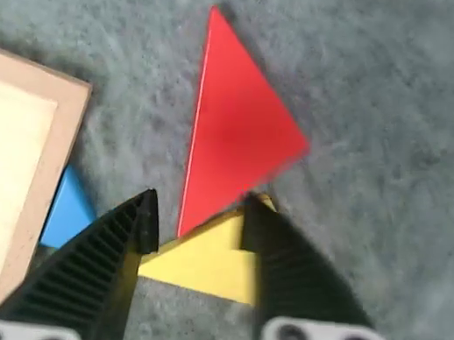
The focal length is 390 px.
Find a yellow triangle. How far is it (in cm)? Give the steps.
Location: (202, 260)
Opposite edges: (195, 290), (214, 219)
Span in pixels = sqrt((214 - 195)**2 + (290 - 219)**2) = 73 px
Real span ~ 3.4 cm
Distance from the camera = focal length * real span / span in pixels = 390 * 3.4 / 73 = 18.2 cm
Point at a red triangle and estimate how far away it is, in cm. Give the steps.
Location: (237, 125)
Opposite edges: (194, 121), (305, 137)
Span in pixels = sqrt((305 - 194)**2 + (137 - 121)**2) = 112 px
Real span ~ 4.8 cm
Distance from the camera = focal length * real span / span in pixels = 390 * 4.8 / 112 = 16.7 cm
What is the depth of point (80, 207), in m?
0.165
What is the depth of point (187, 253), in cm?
17.6
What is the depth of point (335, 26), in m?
0.163
